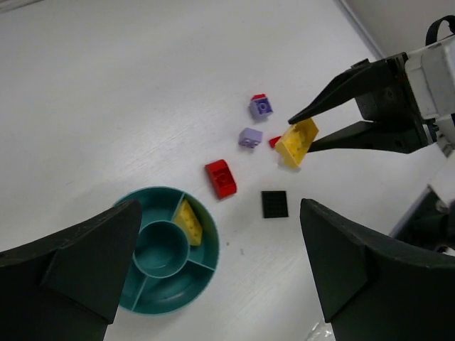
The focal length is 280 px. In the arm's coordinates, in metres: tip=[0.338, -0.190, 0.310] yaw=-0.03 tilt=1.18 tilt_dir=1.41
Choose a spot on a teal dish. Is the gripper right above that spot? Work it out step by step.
Teal dish: pixel (210, 273)
Going straight down, the gripper lands at: (176, 229)
Offset right in the picture ≈ 0.047 m
Offset up in the picture ≈ -0.050 m
Picture right, in the arm's axes = (cos(yaw), sin(yaw)) = (cos(-0.03), sin(-0.03)) = (1.000, -0.030)
Picture up, in the arm's axes = (-sin(yaw), cos(yaw)) = (0.030, 1.000)
Move = offset right × picture right + offset up × picture up = 0.047 × (1.000, -0.030) + (-0.050) × (0.030, 1.000) = (0.045, -0.051) m
New position = tip + move = (0.338, -0.190) + (0.045, -0.051) = (0.383, -0.241) m
Distance to move = √(0.045² + (-0.051)²) = 0.068 m
Lined up (within 0.02 m)? 0.068 ≥ 0.02, so no
